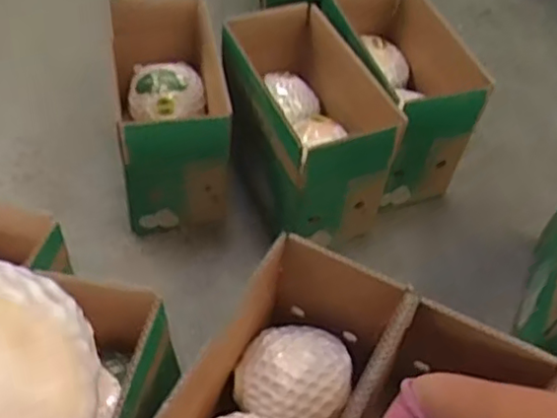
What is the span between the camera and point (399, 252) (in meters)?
0.987

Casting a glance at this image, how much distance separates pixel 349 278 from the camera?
26.90 inches

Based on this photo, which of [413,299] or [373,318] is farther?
[373,318]

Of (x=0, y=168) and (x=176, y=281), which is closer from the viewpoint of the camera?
(x=176, y=281)

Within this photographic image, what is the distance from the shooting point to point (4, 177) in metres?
1.021

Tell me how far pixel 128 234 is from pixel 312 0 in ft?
1.425

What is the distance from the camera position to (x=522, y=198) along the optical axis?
111.3cm

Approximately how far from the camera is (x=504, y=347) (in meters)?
0.600

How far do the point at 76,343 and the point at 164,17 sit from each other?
2.633 feet

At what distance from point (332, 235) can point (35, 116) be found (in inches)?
21.48

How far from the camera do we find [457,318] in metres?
0.610

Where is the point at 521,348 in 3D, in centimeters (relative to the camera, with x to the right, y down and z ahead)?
(21.6, 12.4, 59.2)

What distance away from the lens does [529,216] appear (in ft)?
3.654

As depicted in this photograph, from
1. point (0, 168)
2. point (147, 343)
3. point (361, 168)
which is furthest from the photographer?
point (0, 168)

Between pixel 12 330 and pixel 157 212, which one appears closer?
pixel 12 330

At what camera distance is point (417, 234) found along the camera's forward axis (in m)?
0.981

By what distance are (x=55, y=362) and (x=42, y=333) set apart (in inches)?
0.45

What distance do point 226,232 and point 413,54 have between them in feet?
1.309

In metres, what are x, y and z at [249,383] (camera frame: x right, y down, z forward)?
(-0.030, 0.185, 0.696)

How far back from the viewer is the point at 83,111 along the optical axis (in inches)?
42.43

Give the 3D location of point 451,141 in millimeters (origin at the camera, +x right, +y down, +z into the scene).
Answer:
(234, -92, 894)

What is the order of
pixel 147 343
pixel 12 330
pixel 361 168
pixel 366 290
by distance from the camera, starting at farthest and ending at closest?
pixel 361 168 → pixel 366 290 → pixel 147 343 → pixel 12 330

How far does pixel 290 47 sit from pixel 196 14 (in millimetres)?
150
